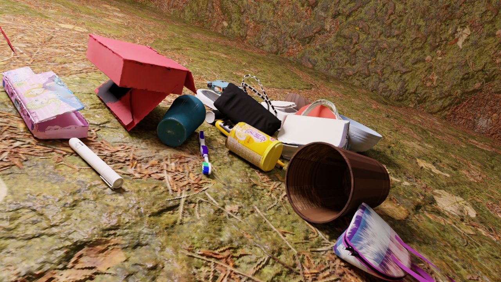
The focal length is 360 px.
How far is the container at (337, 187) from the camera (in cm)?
64.2
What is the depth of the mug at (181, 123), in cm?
72.4
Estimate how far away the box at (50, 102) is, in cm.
63.1
